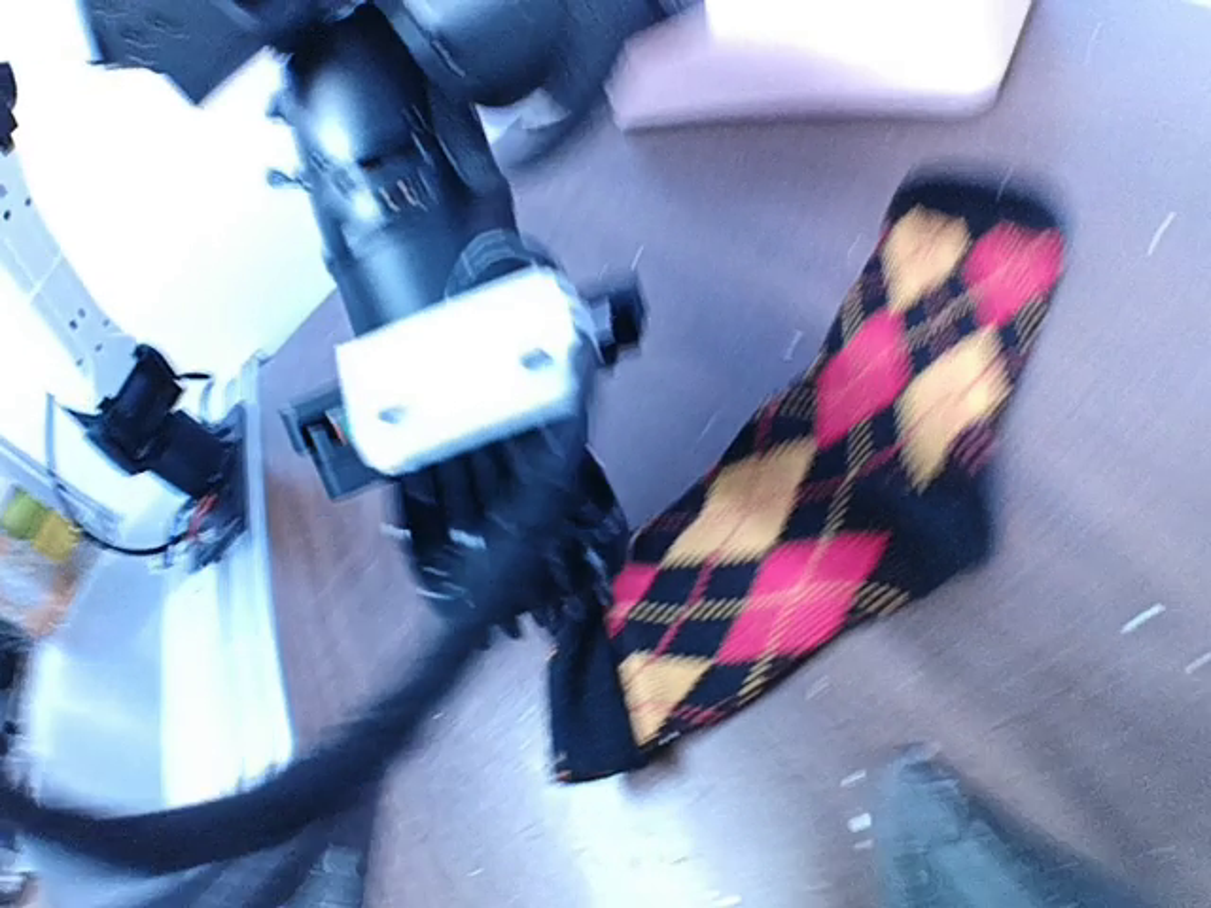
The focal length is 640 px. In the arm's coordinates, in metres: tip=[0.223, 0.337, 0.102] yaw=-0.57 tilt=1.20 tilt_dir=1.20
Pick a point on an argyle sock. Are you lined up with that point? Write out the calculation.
Argyle sock: pixel (842, 506)
Going straight down, the gripper lands at: (770, 840)
Gap right in the picture ≈ 0.039 m
Gap up in the picture ≈ 0.093 m
Picture right, in the arm's axes = (cos(yaw), sin(yaw)) = (cos(-0.57), sin(-0.57)) = (0.842, -0.540)
Picture up, in the arm's axes = (-sin(yaw), cos(yaw)) = (0.540, 0.842)
Move = gap right × picture right + gap up × picture up = 0.039 × (0.842, -0.540) + 0.093 × (0.540, 0.842) = (0.083, 0.057) m
Goal = tip + move = (0.223, 0.337) + (0.083, 0.057) = (0.306, 0.394) m
Length of the move = √(0.083² + 0.057²) = 0.101 m
Lined up (within 0.02 m)? 0.101 ≥ 0.02, so no
